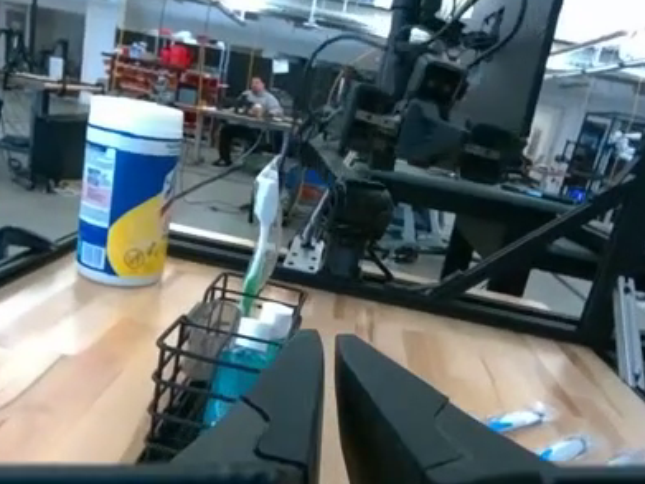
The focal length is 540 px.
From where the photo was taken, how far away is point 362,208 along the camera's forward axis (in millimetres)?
746

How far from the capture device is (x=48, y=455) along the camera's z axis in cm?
34.6

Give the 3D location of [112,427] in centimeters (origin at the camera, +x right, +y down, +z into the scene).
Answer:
(-15.9, 14.0, 39.0)

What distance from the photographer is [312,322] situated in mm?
658

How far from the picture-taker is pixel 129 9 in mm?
4645

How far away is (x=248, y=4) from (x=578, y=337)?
4.724 m

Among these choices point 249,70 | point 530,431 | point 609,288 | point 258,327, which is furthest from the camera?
point 249,70

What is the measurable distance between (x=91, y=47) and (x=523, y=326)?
191.44 inches

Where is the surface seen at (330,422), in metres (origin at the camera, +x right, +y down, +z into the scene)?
(0.006, 0.153, 0.451)

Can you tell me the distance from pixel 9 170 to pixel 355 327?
4371 millimetres

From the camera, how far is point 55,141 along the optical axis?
380.6 cm

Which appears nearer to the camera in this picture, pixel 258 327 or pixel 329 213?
pixel 258 327

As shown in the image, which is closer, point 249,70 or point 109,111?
point 109,111

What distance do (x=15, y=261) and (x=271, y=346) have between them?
1.330 ft

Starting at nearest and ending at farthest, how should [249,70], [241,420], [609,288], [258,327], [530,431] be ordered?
[241,420] < [258,327] < [530,431] < [609,288] < [249,70]

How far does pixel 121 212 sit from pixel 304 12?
15.251 feet

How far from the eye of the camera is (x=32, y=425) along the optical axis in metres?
0.373

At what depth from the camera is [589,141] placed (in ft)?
14.217

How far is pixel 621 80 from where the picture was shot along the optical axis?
4.232 m

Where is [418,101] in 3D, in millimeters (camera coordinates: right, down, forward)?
(101, -149, 586)

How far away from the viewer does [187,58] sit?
4.760 m

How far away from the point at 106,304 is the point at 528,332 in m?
0.564

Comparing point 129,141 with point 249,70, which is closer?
point 129,141
